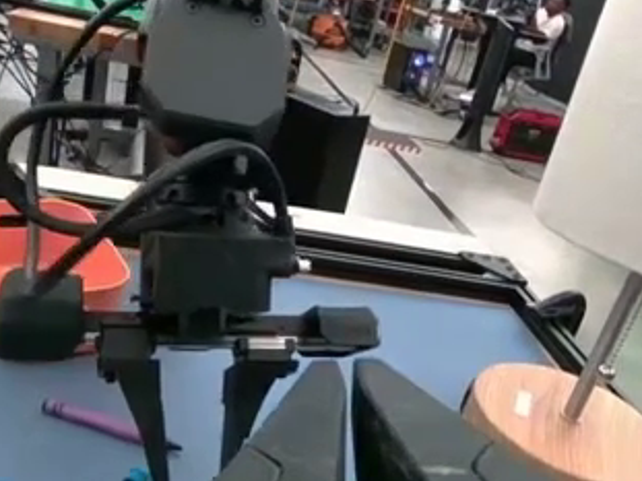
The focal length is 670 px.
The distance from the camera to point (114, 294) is 45 cm.
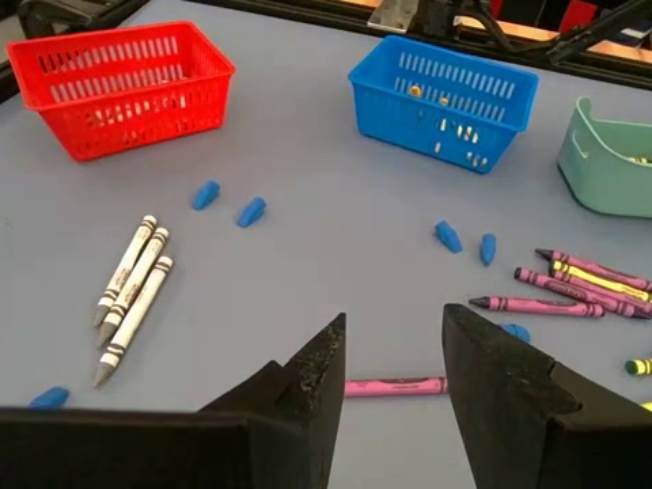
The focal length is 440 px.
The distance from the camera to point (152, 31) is 41 cm.
